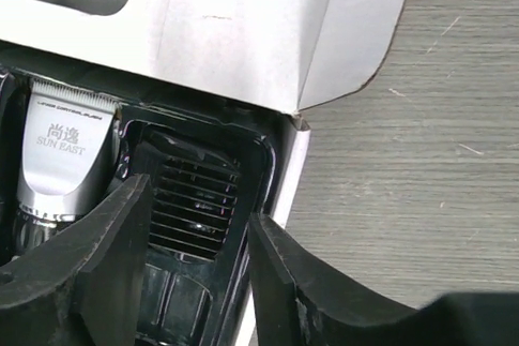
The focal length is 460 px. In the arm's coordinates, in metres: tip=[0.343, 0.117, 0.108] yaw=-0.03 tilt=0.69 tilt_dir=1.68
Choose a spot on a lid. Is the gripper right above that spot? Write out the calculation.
Lid: pixel (240, 6)
Where the gripper would land: (208, 188)
Gap right in the picture ≈ 0.012 m
Gap up in the picture ≈ 0.070 m
Picture right, in the arm's axes = (cos(yaw), sin(yaw)) = (cos(-0.03), sin(-0.03)) = (1.000, -0.030)
Picture up, in the arm's axes = (-sin(yaw), cos(yaw)) = (0.030, 1.000)
Move = gap right × picture right + gap up × picture up = 0.012 × (1.000, -0.030) + 0.070 × (0.030, 1.000) = (0.014, 0.070) m
Target = tip + move = (0.343, 0.117) + (0.014, 0.070) = (0.357, 0.187) m
Distance to move = √(0.014² + 0.070²) = 0.071 m
Lined up (within 0.02 m)? 0.071 ≥ 0.02, so no
